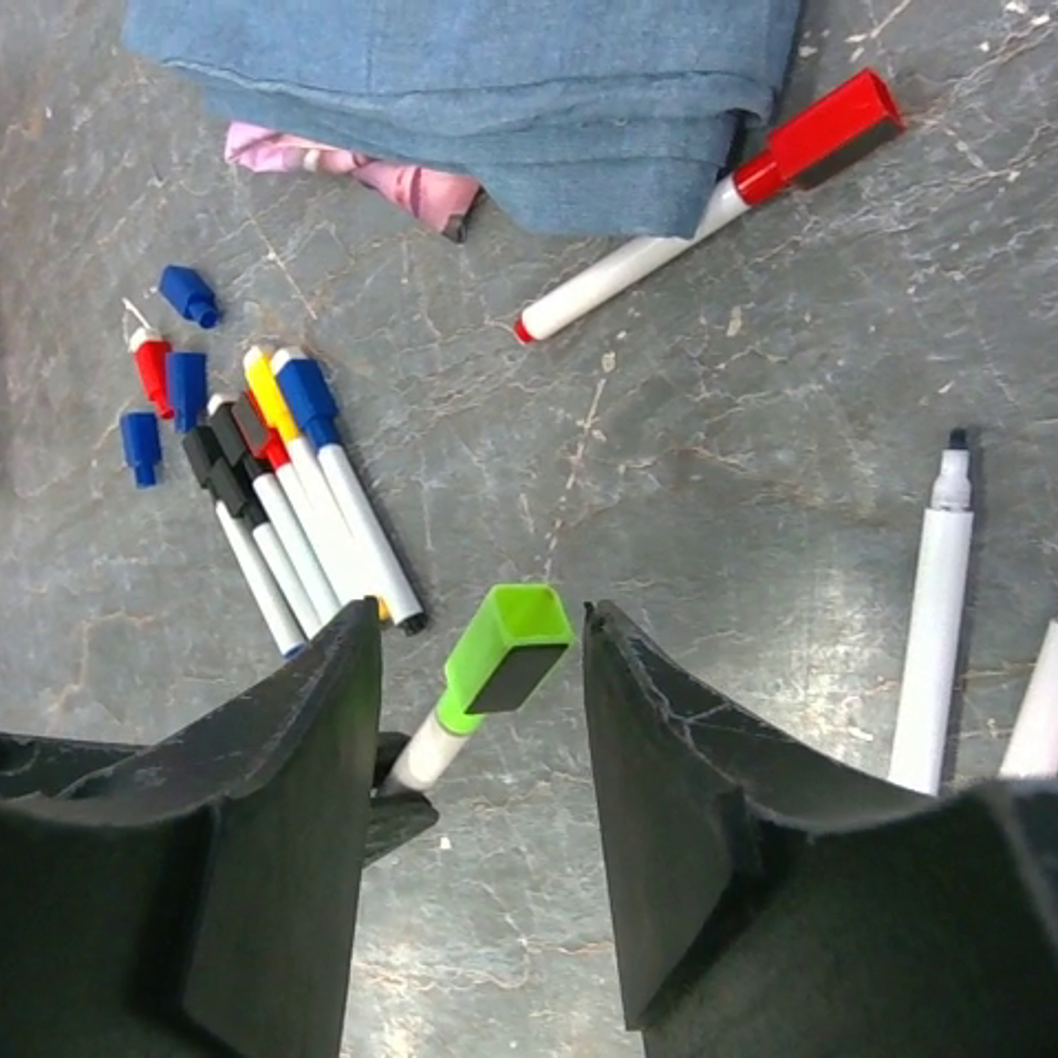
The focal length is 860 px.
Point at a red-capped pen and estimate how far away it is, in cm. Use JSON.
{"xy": [823, 142], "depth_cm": 17.7}
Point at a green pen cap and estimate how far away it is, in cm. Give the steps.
Pixel: (519, 633)
Edge pixels: (465, 633), (535, 687)
Span in pixels = √((535 − 465)² + (687 − 633)²) = 88 px
Real span ≈ 1.5 cm
Depth = focal length × real span / span in pixels = 860 × 1.5 / 88 = 14.7 cm
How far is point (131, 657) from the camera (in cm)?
42.6
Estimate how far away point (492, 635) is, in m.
0.139
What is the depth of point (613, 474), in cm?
23.2
